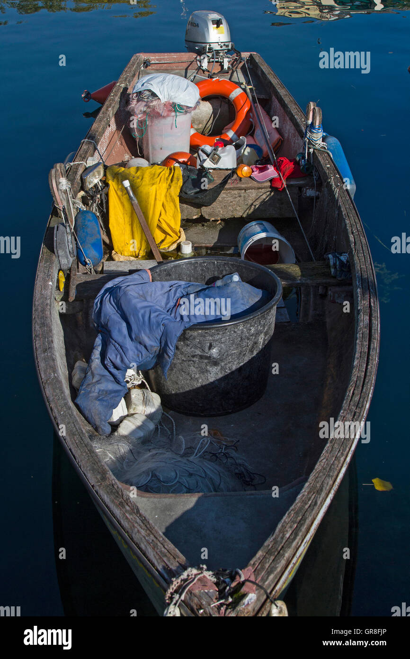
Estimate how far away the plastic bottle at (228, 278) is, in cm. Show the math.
Endpoints: (211, 284), (239, 276)
Physical size ≈ 20.9 cm
Apparent size = √((239 − 211)² + (284 − 276)²) = 29 px
Focal length ≈ 520 px
Depth = focal length × physical size / apparent size = 520 × 20.9 / 29 = 374.8 cm
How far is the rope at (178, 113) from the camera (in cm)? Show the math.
Endpoints: (172, 102), (176, 127)
Physical size ≈ 31.4 cm
Apparent size = √((176 − 172)² + (127 − 102)²) = 25 px
Depth = focal length × physical size / apparent size = 520 × 31.4 / 25 = 653.1 cm
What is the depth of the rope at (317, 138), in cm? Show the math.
Endpoints: (321, 123), (321, 149)
Physical size ≈ 29.1 cm
Apparent size = 149 − 123 = 26 px
Depth = focal length × physical size / apparent size = 520 × 29.1 / 26 = 582.0 cm
